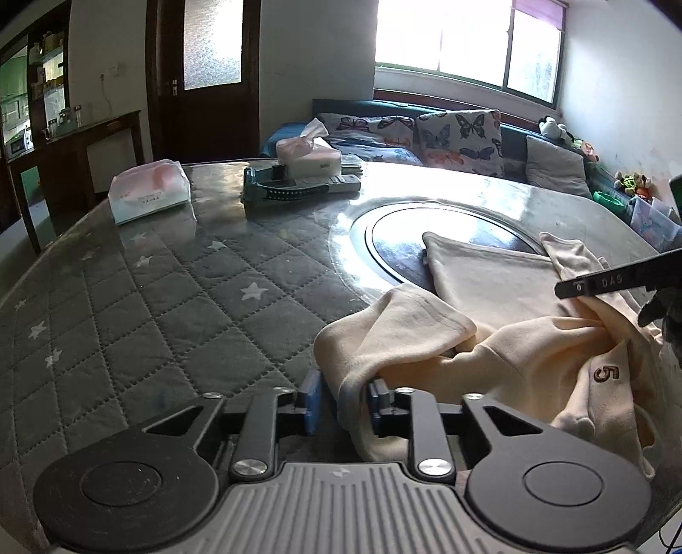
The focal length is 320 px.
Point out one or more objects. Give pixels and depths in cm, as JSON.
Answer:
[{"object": "cream garment", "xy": [503, 341], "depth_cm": 17.9}, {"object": "tissue box", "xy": [308, 159], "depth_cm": 45.1}, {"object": "round dark inset", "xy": [405, 239], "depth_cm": 36.3}, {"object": "white tissue pack", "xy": [147, 196], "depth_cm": 36.7}]

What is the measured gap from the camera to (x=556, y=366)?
17.9cm

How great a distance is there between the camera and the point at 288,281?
28.1 cm

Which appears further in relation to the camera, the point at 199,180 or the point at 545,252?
the point at 199,180

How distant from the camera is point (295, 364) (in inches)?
8.21

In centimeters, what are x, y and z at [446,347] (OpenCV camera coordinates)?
(6.2, 2.8, 18.1)

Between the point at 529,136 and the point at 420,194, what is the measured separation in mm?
2143

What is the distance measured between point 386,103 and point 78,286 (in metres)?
2.08

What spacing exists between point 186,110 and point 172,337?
2.52 meters

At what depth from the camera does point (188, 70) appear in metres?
1.80

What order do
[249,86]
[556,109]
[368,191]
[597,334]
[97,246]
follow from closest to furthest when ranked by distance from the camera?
[597,334] → [97,246] → [368,191] → [249,86] → [556,109]

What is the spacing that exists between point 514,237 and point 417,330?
1.010 ft

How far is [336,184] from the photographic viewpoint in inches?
17.49

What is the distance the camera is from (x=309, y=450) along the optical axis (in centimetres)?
16.1

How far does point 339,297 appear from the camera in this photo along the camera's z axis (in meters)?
0.27

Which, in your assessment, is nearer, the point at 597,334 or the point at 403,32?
the point at 597,334

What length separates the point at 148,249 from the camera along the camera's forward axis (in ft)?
1.03

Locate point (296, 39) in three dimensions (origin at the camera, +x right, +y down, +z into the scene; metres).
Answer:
(-0.304, -1.727, 1.544)
